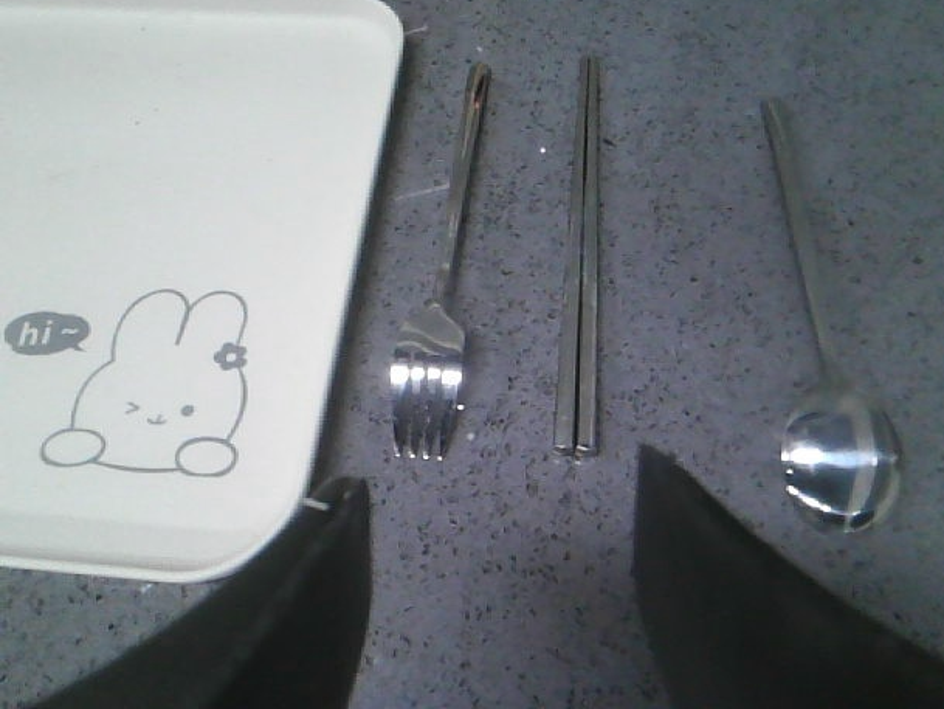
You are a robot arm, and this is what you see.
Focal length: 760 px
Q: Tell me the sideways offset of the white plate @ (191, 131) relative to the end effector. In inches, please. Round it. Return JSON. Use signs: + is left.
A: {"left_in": 5}
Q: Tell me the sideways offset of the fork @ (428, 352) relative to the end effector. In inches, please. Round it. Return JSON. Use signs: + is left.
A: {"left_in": 1}
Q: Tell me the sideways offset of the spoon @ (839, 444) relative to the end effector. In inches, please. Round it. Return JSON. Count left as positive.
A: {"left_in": -4}
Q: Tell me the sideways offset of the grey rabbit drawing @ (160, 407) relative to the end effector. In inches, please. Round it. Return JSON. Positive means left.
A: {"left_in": 5}
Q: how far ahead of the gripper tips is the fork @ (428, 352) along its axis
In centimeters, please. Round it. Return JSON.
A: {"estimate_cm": 15}
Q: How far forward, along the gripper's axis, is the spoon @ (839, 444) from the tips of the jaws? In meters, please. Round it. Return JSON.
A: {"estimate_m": 0.12}
